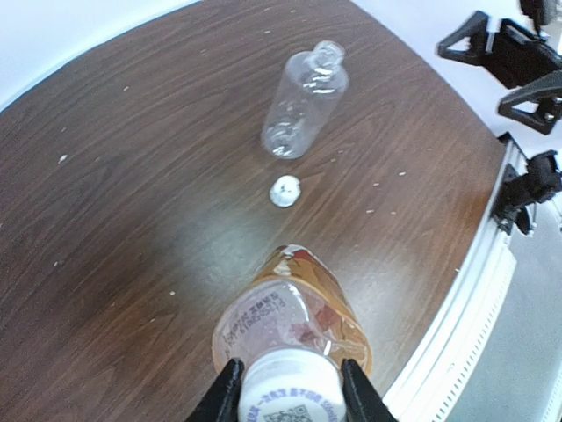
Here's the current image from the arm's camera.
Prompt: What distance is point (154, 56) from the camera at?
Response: 39.7 cm

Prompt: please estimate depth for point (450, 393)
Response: 35.5 cm

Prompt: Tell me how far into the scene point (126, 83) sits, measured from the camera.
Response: 36.8 cm

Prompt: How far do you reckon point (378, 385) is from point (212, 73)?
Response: 51.1 cm

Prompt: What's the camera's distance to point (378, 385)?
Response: 33.6 cm

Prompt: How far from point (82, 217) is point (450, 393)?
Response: 57.1 cm

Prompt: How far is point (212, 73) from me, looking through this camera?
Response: 41.4 cm

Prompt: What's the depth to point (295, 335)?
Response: 9.3 cm

